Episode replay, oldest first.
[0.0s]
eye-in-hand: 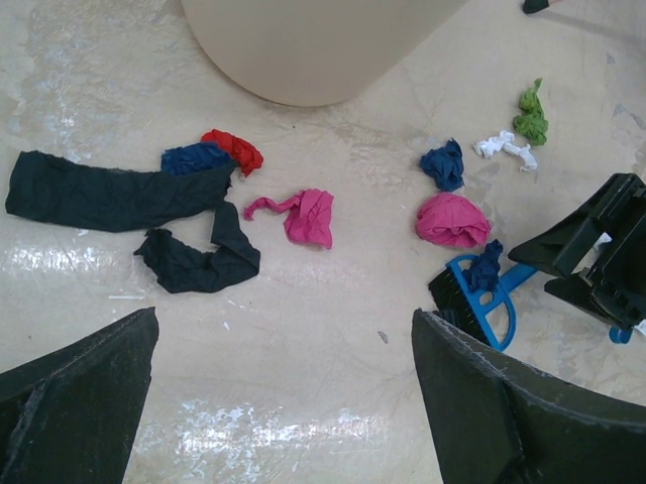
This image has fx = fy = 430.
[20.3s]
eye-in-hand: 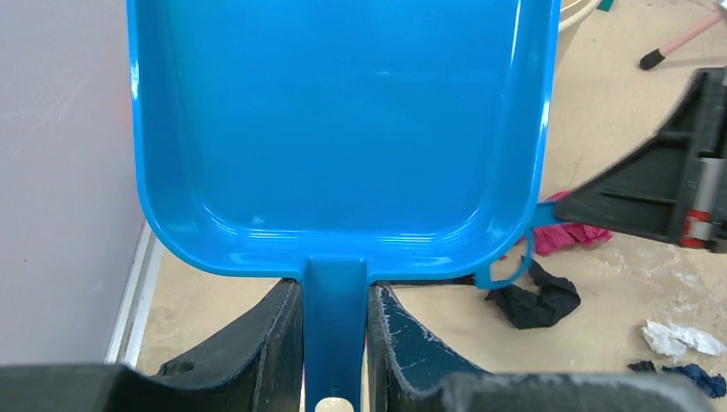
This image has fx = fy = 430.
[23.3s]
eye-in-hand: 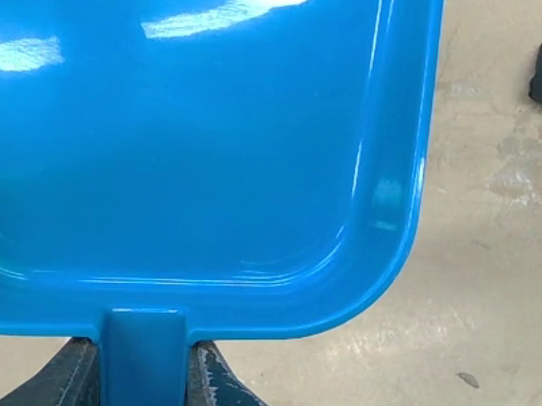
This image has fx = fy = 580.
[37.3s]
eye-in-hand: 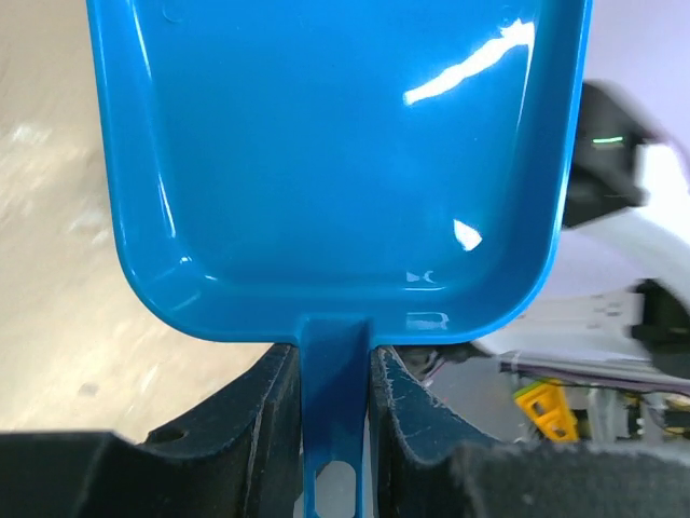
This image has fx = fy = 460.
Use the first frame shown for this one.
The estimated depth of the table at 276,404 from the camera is 363 millimetres.
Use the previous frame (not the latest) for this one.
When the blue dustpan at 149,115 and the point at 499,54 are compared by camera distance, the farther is the point at 499,54.
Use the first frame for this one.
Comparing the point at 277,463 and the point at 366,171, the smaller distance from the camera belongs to the point at 277,463.
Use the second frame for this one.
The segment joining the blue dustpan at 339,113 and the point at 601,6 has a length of 691 millimetres.
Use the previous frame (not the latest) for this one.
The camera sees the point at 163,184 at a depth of 135 millimetres.
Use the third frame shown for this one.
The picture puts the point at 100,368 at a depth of 111 millimetres.
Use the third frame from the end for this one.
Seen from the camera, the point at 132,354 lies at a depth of 440 millimetres.
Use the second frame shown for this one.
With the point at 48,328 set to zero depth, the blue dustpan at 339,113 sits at -266 millimetres.
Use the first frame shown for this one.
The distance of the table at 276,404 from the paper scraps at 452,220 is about 232 millimetres.
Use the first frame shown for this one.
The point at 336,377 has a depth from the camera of 386 millimetres.
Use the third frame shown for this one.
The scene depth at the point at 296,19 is 133 millimetres.
